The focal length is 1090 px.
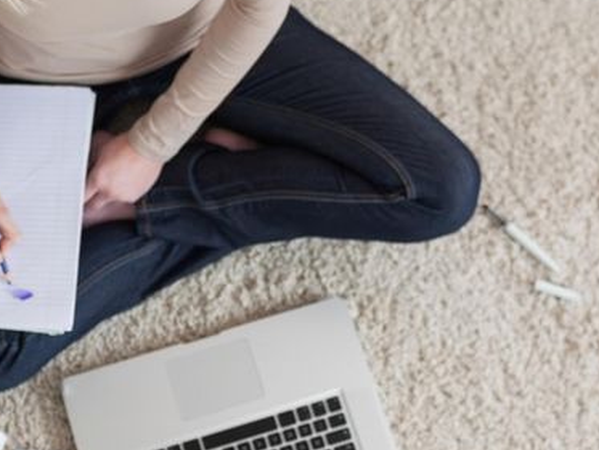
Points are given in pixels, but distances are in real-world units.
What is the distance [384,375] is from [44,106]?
1.79 ft

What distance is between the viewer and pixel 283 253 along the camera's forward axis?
1428 mm

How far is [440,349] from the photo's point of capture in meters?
1.42

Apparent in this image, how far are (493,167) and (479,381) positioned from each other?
282 millimetres

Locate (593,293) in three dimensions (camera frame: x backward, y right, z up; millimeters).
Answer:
(-1459, 371, -87)

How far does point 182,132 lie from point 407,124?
0.27 metres

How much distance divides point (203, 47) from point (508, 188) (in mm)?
536

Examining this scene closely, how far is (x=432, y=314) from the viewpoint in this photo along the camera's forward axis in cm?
143

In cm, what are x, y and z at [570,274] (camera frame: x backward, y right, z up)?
(-146, 34, -6)

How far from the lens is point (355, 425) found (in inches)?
52.9

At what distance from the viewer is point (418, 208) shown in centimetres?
129

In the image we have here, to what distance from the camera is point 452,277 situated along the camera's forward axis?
1.45m

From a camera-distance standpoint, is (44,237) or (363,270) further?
(363,270)

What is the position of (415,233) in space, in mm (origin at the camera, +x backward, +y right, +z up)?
(-1324, 135, -10)

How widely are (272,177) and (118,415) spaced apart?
0.35 meters

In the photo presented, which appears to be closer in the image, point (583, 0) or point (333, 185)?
point (333, 185)

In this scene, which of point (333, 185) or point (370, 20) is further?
point (370, 20)

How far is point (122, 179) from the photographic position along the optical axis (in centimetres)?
121

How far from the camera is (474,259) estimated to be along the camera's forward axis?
1454mm

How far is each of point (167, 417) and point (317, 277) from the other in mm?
266

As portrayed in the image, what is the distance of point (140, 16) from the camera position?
1083mm
